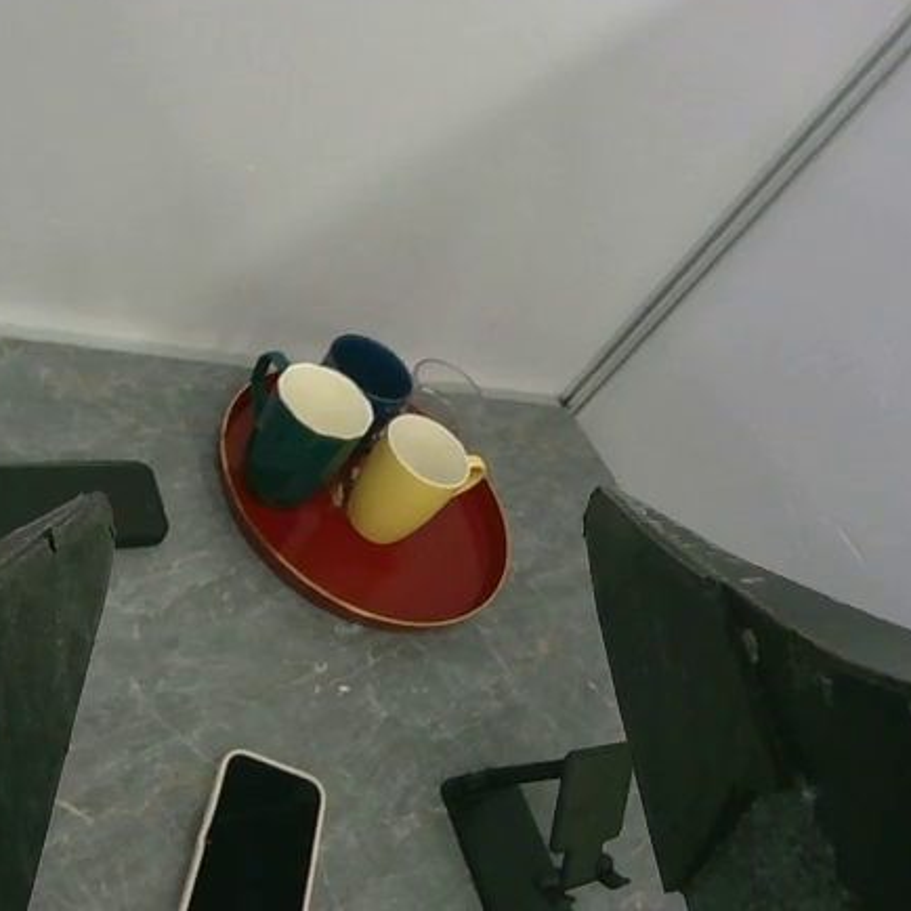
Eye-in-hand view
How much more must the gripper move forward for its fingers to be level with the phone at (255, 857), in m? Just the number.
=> 0.027
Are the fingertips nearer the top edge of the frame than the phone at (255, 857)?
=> yes
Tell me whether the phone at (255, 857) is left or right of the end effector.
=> left
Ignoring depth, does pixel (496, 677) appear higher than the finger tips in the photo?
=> no
